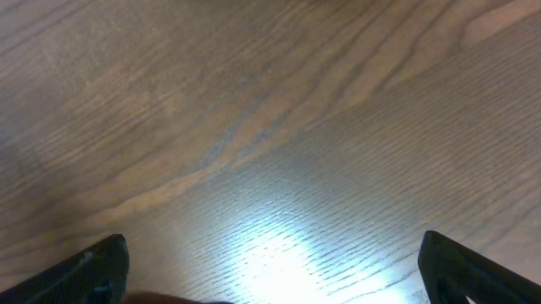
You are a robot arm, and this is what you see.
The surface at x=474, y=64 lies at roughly 239 mm from the camera.
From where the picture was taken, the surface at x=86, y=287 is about 75 mm away.
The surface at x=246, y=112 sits 263 mm from the camera.
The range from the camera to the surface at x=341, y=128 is 257 mm.
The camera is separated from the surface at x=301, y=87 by 255 mm.
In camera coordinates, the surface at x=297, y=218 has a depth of 273 mm.
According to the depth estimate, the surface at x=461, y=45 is 238 mm from the camera.
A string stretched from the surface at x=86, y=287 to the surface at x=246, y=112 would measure 203 mm.
